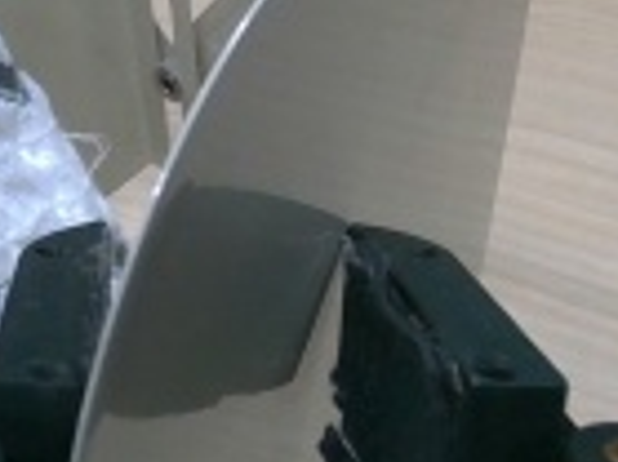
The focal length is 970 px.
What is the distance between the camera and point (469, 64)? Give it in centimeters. 13.0 cm
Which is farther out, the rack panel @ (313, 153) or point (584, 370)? Point (584, 370)
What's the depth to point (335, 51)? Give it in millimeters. 88 mm
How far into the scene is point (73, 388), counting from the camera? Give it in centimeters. 7.3 cm
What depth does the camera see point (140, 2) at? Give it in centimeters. 26.7 cm
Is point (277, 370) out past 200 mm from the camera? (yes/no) No
